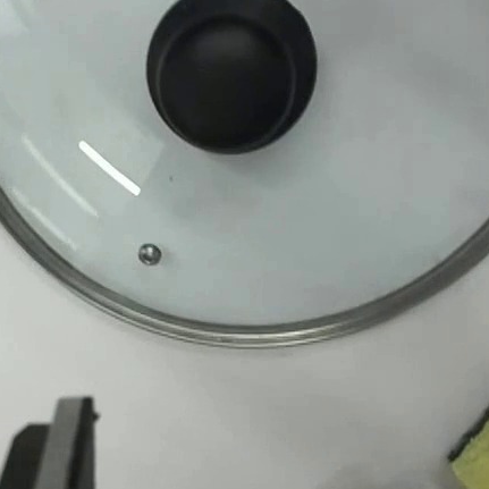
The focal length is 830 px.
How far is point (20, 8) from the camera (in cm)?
33.4
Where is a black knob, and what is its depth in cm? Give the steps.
Pixel: (232, 48)
Endpoints: (146, 66), (315, 66)
Span in the image = 315 - 146 = 169 px
Actual span ≈ 5.7 cm
Depth = focal length × actual span / span in the image = 830 × 5.7 / 169 = 28.0 cm
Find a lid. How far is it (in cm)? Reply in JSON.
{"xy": [262, 108], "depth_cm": 27.9}
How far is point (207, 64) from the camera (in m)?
0.28
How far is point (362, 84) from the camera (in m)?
0.32
